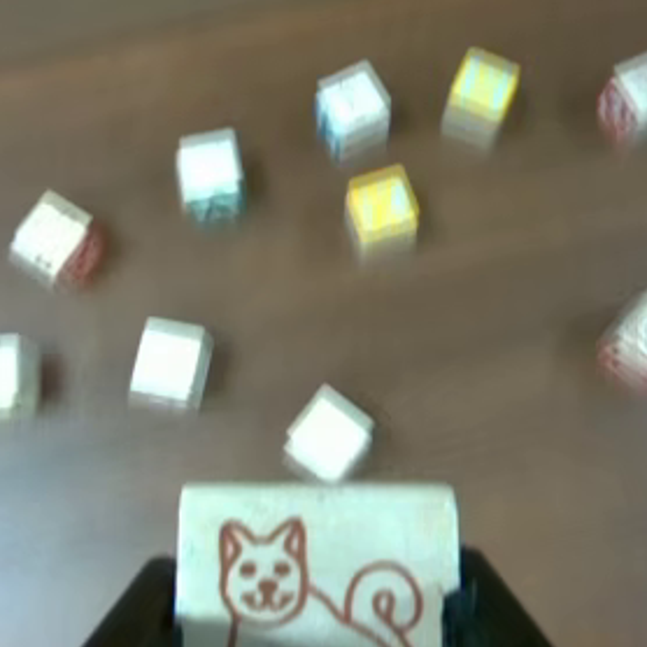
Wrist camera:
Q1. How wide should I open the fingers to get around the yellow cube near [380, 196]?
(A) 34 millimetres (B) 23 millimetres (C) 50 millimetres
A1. A

